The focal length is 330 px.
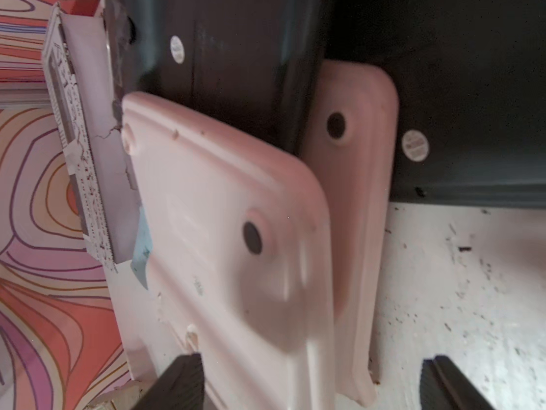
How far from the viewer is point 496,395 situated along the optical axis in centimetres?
11.5

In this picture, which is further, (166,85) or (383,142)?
(166,85)

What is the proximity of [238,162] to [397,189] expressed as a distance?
0.057 m

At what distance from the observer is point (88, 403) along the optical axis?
0.701 m

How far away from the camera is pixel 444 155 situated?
92 millimetres

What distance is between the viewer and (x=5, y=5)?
423 mm

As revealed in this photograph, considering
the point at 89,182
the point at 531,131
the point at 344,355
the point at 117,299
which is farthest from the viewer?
the point at 117,299

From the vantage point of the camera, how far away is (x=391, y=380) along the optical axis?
15.6 centimetres

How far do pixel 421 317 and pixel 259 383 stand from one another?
7.1cm

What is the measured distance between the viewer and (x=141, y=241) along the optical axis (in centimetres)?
31.5

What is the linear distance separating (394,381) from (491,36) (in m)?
0.144

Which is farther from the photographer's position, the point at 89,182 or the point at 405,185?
the point at 89,182

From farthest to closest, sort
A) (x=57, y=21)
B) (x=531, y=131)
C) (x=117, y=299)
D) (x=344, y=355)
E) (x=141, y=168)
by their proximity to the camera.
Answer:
(x=117, y=299) → (x=57, y=21) → (x=141, y=168) → (x=344, y=355) → (x=531, y=131)

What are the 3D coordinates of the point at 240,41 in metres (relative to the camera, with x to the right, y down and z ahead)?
(-0.009, -0.047, 0.101)

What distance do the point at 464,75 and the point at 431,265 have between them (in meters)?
0.073

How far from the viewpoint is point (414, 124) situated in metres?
0.095

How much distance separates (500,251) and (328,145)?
68mm

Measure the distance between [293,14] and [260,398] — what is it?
0.109 meters

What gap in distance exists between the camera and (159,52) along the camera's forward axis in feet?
0.464

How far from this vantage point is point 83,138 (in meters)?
0.365

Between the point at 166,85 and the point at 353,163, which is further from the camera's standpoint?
the point at 166,85

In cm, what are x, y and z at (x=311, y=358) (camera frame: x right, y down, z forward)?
(1.1, 4.0, 9.4)

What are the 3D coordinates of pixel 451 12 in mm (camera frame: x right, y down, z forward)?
(45, -46, 76)
